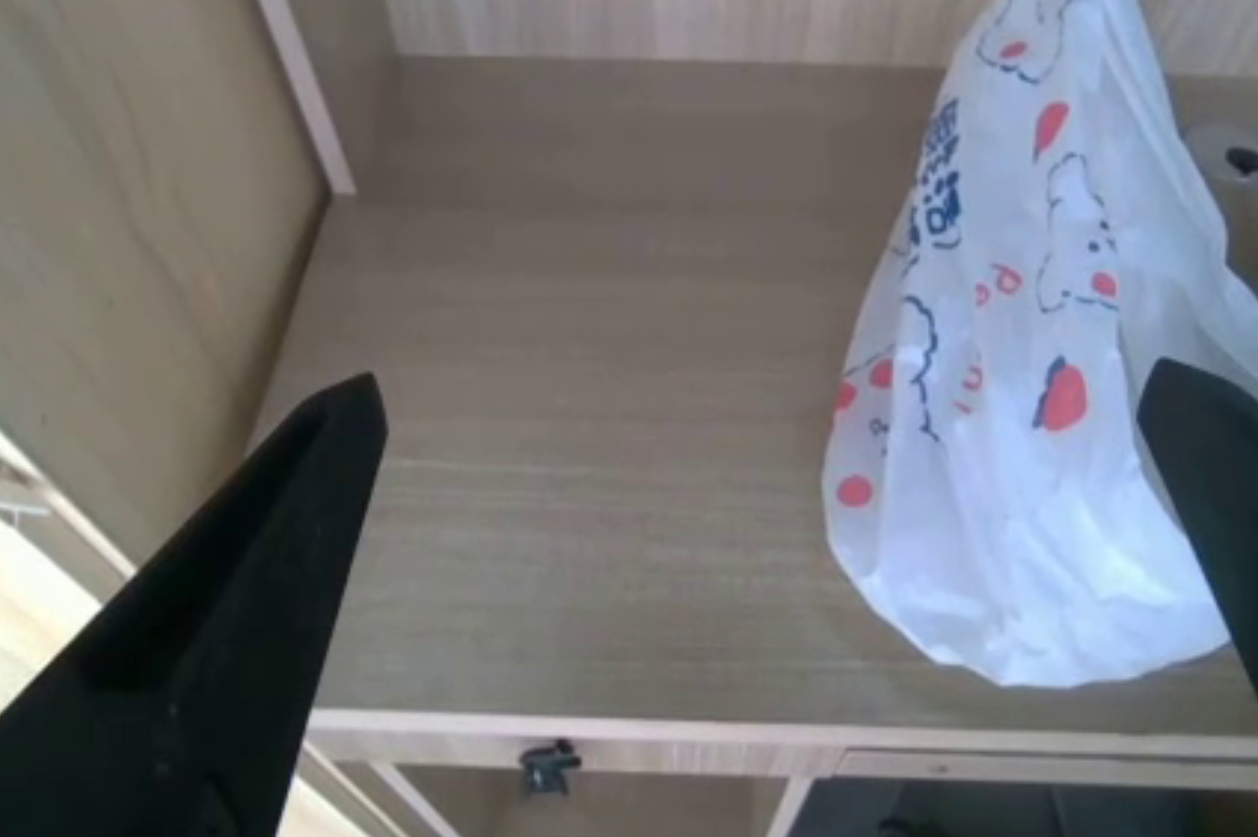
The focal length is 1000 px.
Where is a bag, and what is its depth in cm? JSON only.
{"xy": [1022, 399], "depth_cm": 37.2}
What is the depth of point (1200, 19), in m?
0.62
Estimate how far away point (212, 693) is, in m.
0.08
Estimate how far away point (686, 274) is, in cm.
56.2
